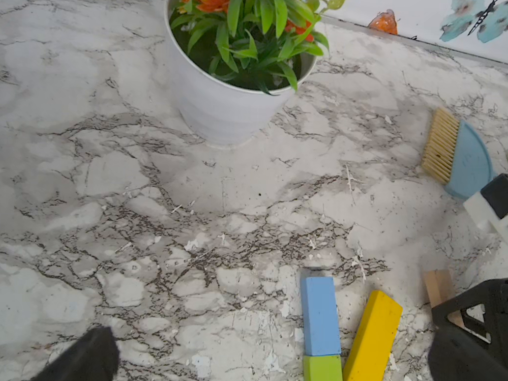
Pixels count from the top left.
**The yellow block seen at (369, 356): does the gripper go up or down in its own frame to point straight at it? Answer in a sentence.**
In the gripper's frame, pointing straight at the yellow block seen at (369, 356) requires the gripper to move down.

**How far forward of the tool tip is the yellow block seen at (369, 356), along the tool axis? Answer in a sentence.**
Moving straight along its axis, the tool tip reaches the level of the yellow block seen at (369, 356) after 12.4 centimeters.

